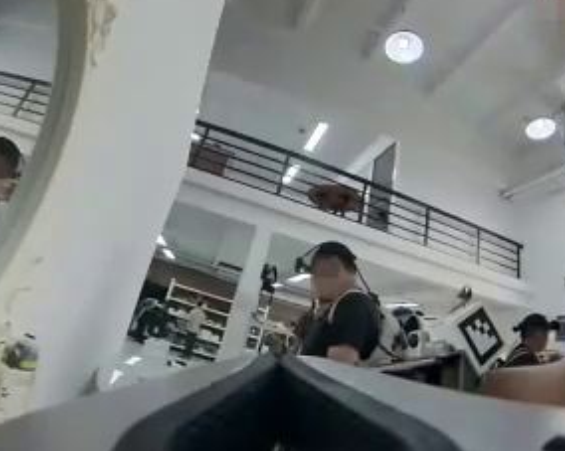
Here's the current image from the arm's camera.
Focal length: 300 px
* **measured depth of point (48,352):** 0.61 m
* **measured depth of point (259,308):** 4.05 m
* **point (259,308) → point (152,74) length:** 3.66 m
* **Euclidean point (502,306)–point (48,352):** 6.85 m
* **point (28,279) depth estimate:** 0.45 m
